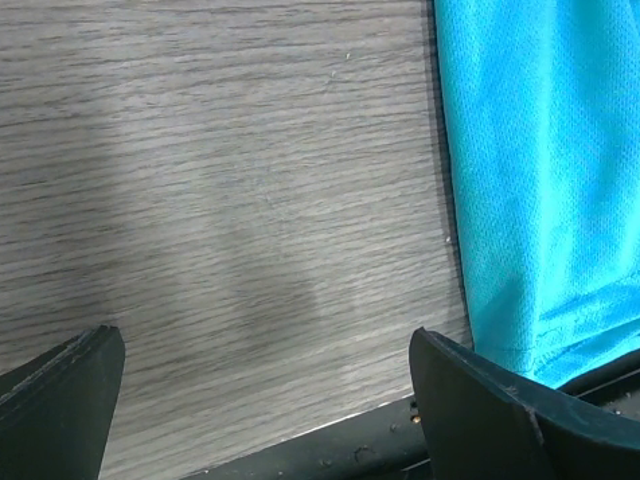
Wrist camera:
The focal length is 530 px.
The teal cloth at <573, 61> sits 15.1 cm from the gripper's fingertips.
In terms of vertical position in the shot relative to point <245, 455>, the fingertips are further up.
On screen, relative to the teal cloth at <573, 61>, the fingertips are lower.
